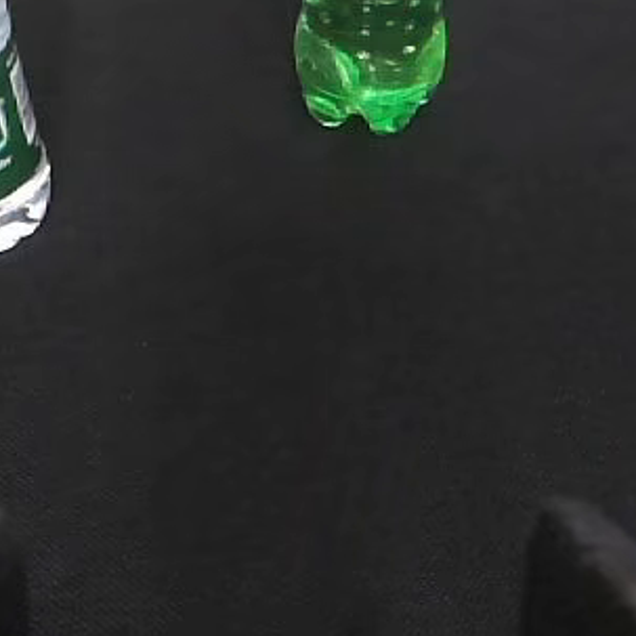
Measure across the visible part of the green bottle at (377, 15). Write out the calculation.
Physical size: about 5.4 cm
Opposite edges: (299, 14), (446, 17)
Size in pixels = sqrt((446 - 299)^2 + (17 - 14)^2) = 147 px
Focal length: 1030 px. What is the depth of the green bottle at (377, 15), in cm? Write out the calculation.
Depth = focal length * physical size / size in pixels = 1030 * 5.4 / 147 = 37.8 cm
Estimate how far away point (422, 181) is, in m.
0.376
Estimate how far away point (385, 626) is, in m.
0.270
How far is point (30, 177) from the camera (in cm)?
35.0
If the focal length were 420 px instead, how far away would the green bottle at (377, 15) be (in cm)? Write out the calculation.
Depth = focal length * physical size / size in pixels = 420 * 5.4 / 147 = 15.4 cm
